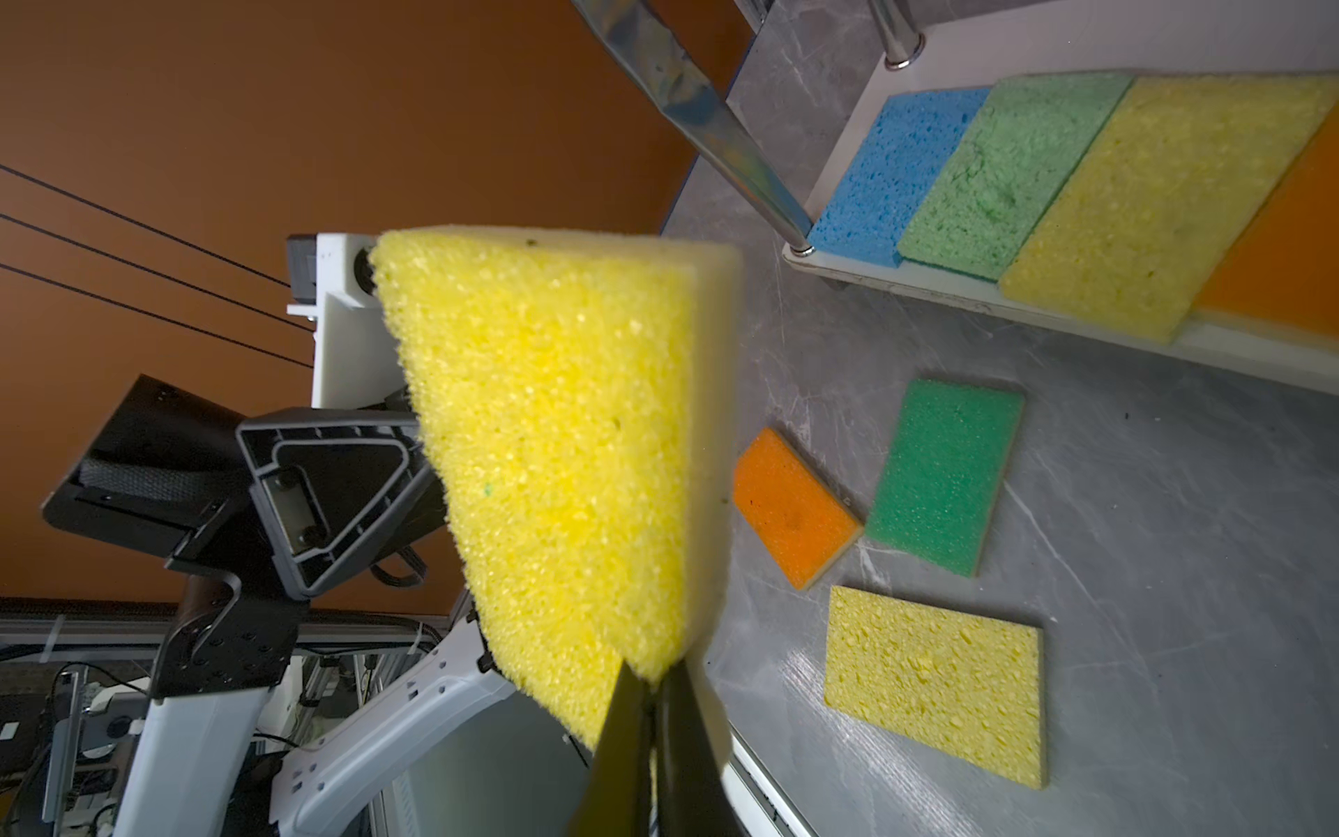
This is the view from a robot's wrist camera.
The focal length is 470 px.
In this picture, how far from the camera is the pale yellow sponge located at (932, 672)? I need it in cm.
The camera is separated from the pale yellow sponge located at (932, 672) by 29.4 cm.
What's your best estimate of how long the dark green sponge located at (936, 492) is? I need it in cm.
At its longest, the dark green sponge located at (936, 492) measures roughly 11.5 cm.
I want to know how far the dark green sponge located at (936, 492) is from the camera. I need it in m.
The dark green sponge located at (936, 492) has a depth from the camera of 0.318 m.
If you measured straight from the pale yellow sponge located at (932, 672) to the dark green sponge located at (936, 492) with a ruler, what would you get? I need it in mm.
The dark green sponge located at (936, 492) lies at a distance from the pale yellow sponge located at (932, 672) of about 106 mm.
